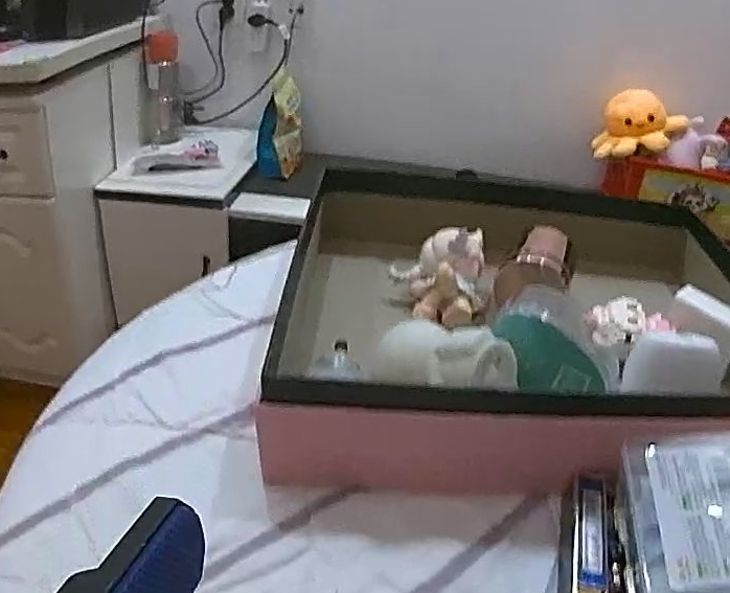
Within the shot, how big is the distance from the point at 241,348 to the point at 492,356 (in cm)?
15.0

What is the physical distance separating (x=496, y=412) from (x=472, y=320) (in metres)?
0.115

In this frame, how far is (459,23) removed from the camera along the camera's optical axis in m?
1.368

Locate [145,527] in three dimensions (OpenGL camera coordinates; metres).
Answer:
(-0.037, -0.037, -0.098)

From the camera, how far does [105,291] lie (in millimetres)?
1378

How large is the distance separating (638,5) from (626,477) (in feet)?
4.497

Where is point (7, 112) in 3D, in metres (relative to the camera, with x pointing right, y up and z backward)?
(-0.670, 0.336, -1.027)

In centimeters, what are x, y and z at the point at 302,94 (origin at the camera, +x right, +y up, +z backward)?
(-15.9, 48.4, -150.3)

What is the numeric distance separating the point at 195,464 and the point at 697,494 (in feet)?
0.705

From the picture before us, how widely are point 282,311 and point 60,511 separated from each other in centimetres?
14.0

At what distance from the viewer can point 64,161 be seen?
3.724 ft

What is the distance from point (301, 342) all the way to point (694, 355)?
0.657 ft

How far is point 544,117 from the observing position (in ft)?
4.747

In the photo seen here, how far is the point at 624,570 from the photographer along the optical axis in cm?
22.2

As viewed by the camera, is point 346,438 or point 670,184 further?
point 670,184

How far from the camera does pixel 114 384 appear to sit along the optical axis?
12.80 inches

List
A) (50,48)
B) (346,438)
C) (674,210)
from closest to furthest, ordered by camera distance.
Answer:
(346,438) < (674,210) < (50,48)

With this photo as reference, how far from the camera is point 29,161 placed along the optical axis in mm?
1077

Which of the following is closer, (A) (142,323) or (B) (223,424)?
(B) (223,424)

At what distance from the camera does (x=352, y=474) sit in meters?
0.274

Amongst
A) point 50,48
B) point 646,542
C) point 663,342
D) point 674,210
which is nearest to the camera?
point 646,542

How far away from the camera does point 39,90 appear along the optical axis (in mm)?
1021

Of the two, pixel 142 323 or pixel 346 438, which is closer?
pixel 346 438
